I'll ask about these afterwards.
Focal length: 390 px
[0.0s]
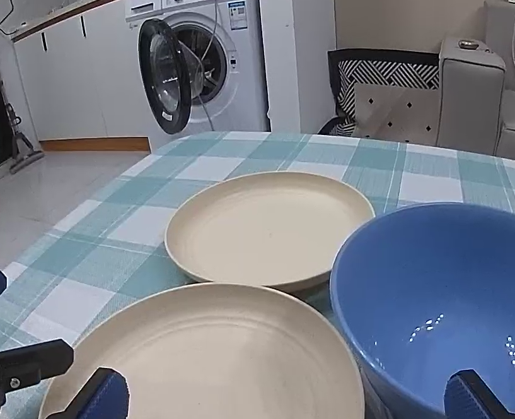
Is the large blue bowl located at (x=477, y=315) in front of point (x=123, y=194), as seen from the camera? yes
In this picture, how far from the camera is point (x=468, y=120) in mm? 954 mm
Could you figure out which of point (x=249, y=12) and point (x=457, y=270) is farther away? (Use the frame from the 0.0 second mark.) point (x=249, y=12)
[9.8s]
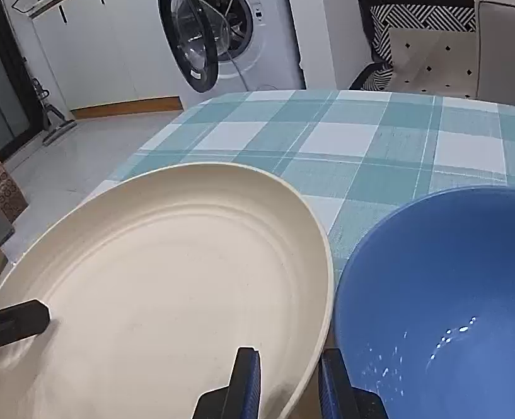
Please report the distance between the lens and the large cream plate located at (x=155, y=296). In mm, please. 183 mm
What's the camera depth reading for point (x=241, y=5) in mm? 1303 mm
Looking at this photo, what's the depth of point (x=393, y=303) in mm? 181 mm
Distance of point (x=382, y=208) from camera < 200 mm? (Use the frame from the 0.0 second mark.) no
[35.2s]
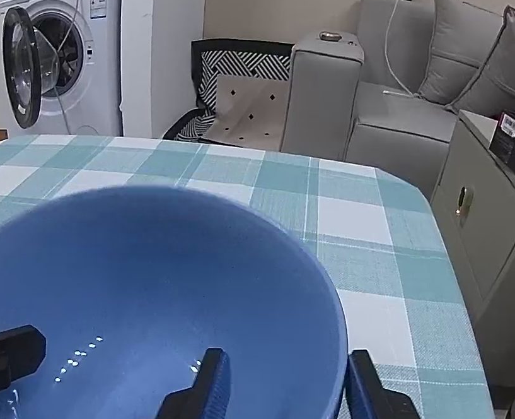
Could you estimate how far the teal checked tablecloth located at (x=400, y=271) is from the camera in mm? 333 mm
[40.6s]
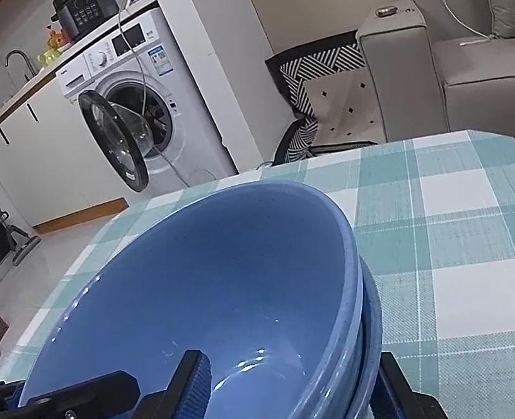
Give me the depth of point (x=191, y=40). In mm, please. 1301 mm
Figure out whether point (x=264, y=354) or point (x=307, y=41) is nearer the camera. point (x=264, y=354)
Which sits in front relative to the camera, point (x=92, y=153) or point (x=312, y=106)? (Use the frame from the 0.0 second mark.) point (x=312, y=106)
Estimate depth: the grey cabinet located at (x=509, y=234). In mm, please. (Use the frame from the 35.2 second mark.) 461 mm
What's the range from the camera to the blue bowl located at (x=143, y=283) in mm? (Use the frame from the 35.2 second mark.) 193 mm
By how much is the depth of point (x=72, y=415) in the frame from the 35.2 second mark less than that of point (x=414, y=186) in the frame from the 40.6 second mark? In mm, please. 245 mm
